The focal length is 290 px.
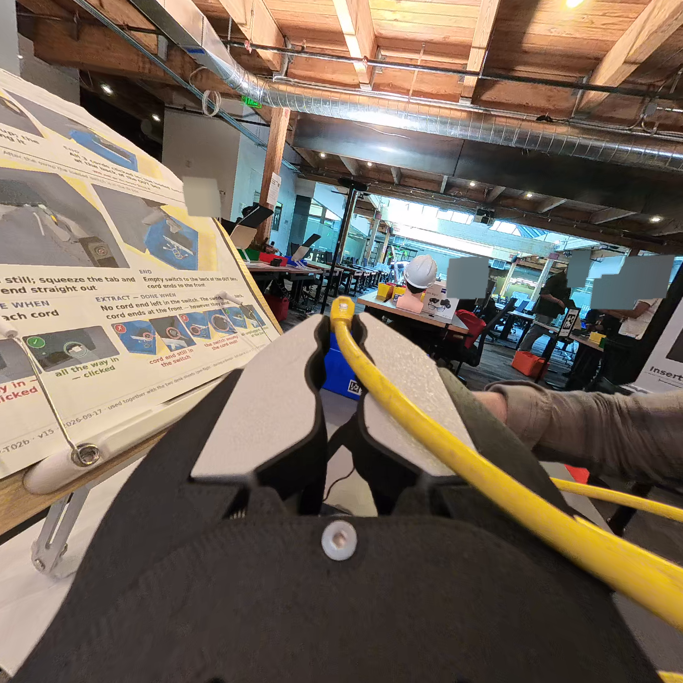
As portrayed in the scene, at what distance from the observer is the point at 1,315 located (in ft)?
0.509

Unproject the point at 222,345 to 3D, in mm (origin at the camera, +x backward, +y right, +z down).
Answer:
(-278, -115, 4)

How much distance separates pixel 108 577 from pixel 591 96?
14.939 feet

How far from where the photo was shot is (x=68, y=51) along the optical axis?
4.567 m

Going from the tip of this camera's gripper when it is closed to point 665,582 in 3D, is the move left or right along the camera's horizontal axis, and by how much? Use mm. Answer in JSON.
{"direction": "right", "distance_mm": 48}

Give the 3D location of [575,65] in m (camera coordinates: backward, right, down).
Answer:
(-2.994, 2.447, -2.882)

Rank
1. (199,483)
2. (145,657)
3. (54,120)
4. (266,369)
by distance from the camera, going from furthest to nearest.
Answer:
(54,120) → (266,369) → (199,483) → (145,657)

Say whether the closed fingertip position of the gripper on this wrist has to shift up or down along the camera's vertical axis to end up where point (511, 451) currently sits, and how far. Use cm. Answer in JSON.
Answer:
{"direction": "down", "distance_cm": 3.7}

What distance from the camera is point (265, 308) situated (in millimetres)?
385

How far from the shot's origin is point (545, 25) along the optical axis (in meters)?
2.674

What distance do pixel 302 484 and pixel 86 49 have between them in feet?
24.718

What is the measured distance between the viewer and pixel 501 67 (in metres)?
3.257

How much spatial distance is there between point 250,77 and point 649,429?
16.226 feet

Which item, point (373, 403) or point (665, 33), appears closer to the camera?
point (373, 403)

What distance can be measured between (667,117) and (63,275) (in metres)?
5.207

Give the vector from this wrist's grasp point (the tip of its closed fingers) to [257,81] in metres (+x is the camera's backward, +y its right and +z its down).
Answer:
(-3.490, -1.071, -3.279)

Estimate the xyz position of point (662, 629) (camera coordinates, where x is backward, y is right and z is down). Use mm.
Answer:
(-316, 354, 318)

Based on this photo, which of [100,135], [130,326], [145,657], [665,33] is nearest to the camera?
[145,657]

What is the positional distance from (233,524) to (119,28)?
5.598 meters

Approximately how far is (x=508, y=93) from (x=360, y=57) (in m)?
1.811

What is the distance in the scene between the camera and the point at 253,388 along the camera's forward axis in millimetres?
86

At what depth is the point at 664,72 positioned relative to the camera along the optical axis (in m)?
2.726

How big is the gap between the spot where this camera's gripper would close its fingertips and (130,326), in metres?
0.171

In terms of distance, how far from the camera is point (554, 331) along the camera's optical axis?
392.8 cm

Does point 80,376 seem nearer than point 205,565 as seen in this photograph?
No

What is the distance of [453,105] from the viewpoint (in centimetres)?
347.0
